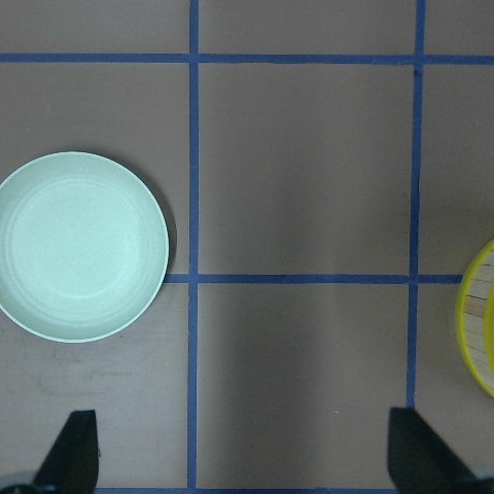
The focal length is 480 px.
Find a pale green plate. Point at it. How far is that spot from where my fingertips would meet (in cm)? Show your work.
Where the fingertips would meet: pixel (239, 419), depth ≈ 16.0 cm
Pale green plate: pixel (72, 241), depth ≈ 52.2 cm
Ahead = object depth − fingertip depth = 52.2 − 16.0 = 36.2 cm
Right of the fingertips ≈ -15.6 cm
Down from the fingertips ≈ -6.4 cm
Distance = √(ahead² + right² + down²) = √(36.2² + (-15.6)² + (-6.4)²) = 39.9 cm
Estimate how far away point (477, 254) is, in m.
0.53
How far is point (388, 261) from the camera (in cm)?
52.6
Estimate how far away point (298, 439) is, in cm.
53.2
